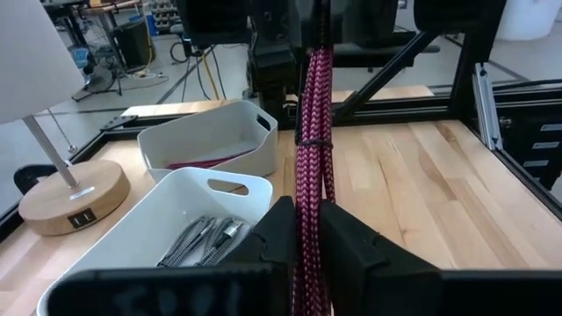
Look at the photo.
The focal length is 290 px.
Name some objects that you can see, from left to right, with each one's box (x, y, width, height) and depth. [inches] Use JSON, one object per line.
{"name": "table lamp", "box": [0, 0, 130, 235], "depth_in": 12.2}
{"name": "white plastic bin", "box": [37, 168, 235, 148], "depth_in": 12.2}
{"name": "white plastic bin", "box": [138, 101, 139, 81], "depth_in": 20.8}
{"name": "gray braided cable", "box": [157, 216, 59, 52], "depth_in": 13.8}
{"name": "red cable", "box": [167, 150, 86, 20], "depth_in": 18.8}
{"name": "gray braided cable", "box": [195, 218, 46, 48], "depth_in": 12.5}
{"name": "black drawer cabinet", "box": [501, 115, 61, 75], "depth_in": 21.6}

